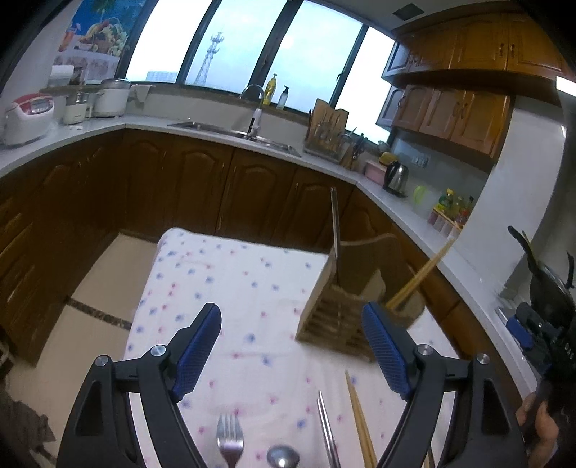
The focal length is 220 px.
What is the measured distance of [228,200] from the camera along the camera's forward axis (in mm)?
1209

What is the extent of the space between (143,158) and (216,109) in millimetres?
696

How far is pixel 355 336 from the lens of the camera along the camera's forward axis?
0.29 m

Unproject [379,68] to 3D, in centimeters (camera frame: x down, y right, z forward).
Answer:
(-158.7, 78.8, 137.6)

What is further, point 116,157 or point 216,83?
point 216,83

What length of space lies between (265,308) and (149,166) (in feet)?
3.80

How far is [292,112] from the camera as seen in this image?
147.0 cm

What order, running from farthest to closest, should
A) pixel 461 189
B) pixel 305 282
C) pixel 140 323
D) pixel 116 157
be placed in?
pixel 461 189 → pixel 116 157 → pixel 305 282 → pixel 140 323

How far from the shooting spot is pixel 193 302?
0.30m

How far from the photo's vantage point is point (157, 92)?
1174mm

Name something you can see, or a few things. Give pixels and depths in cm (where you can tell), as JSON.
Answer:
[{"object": "kettle", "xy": [396, 176], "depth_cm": 133.0}, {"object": "fork", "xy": [230, 439]}, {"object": "sink", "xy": [233, 133]}, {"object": "dish rack", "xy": [327, 136], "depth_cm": 141.6}, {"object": "flowered tablecloth", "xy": [234, 280], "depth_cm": 37.4}, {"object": "wooden utensil holder", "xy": [324, 320], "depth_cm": 28.6}]

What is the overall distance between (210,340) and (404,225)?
0.84 m

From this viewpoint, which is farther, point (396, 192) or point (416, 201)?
point (396, 192)

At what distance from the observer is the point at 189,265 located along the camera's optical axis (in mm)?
362

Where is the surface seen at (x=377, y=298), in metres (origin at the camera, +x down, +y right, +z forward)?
(0.066, 0.108, 0.258)

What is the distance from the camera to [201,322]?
0.09m

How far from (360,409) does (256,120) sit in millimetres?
1581

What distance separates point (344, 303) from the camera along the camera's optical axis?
0.27 meters
